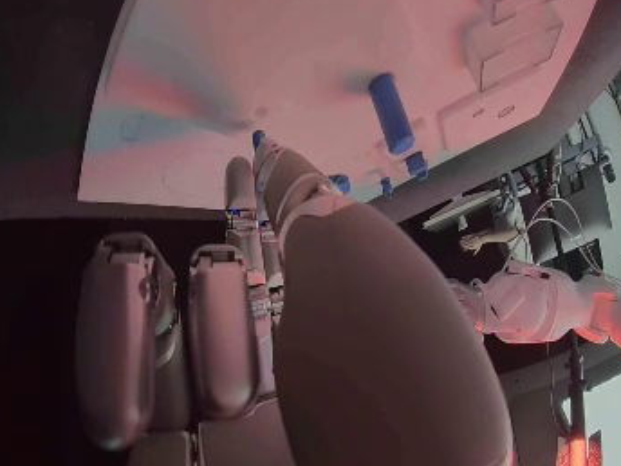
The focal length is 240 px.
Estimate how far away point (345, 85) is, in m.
0.15
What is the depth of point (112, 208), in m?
0.17
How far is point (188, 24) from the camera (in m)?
0.08
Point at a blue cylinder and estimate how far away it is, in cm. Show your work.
Pixel: (396, 127)
Endpoints: (379, 75), (404, 151)
Size in pixels = sqrt((404 - 379)^2 + (151 - 75)^2) = 80 px
Actual size: about 4.1 cm
Depth = focal length * actual size / size in pixels = 240 * 4.1 / 80 = 12.3 cm
